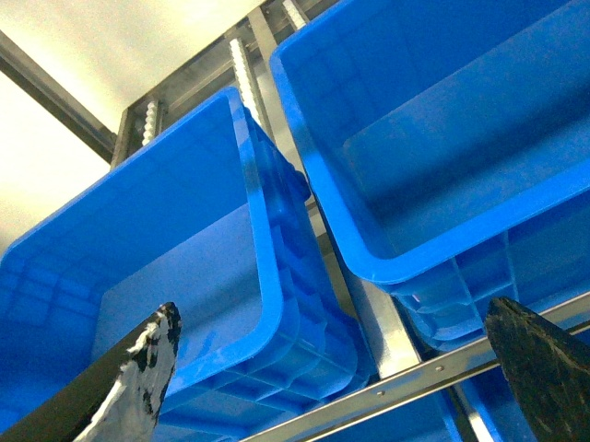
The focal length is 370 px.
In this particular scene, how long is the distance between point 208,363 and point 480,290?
0.17 metres

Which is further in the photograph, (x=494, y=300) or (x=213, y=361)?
(x=213, y=361)

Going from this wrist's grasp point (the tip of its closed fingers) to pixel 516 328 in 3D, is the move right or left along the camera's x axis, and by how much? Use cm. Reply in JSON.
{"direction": "right", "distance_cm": 4.2}

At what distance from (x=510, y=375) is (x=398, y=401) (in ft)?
0.91

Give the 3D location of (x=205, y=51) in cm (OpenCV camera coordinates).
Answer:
(-25.3, -46.6, 94.7)

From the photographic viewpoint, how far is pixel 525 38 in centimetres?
44.3

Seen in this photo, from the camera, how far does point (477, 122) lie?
1.386ft

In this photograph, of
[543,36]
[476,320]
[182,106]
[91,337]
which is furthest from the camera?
[182,106]

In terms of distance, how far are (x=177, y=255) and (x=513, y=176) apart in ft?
1.50

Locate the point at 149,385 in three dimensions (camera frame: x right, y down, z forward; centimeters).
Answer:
(-3.4, 3.4, 8.1)

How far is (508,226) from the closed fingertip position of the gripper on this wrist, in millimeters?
114

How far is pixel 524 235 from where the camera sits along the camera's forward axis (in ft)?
0.61

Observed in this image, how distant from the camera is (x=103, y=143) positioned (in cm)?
88.9

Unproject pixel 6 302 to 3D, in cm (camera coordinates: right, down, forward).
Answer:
(-39.0, 9.4, 48.5)

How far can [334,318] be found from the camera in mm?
318

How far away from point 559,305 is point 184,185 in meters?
0.43

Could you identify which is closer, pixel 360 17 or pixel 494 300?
pixel 494 300

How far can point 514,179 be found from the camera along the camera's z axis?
14.58 inches

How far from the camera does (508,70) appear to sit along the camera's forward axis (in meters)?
0.43

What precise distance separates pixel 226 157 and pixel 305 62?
151 millimetres

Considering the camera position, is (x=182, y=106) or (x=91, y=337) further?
(x=182, y=106)

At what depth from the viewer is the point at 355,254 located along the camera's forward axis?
20.8 centimetres

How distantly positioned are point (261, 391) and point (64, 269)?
1.452 feet

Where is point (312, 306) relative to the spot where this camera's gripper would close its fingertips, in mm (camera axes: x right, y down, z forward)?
(-2, 33, 176)

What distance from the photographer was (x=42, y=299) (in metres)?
0.53

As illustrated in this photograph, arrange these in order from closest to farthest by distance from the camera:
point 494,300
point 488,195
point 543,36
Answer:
point 494,300 → point 488,195 → point 543,36

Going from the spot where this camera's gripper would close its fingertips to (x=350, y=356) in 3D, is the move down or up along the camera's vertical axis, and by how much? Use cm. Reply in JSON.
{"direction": "down", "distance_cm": 8.2}
